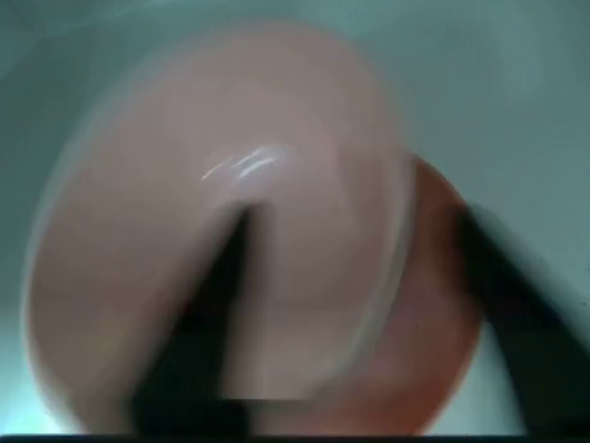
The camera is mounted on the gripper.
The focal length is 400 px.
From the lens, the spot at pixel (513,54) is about 20.1 cm away.
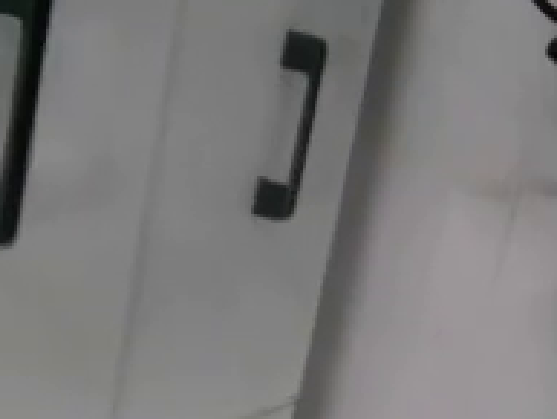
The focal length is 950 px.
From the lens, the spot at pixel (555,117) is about 66.8 cm away.
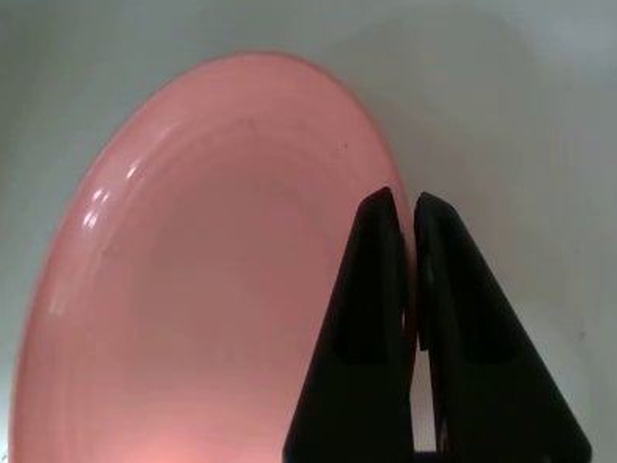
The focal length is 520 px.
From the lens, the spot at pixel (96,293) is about 18.5 cm away.
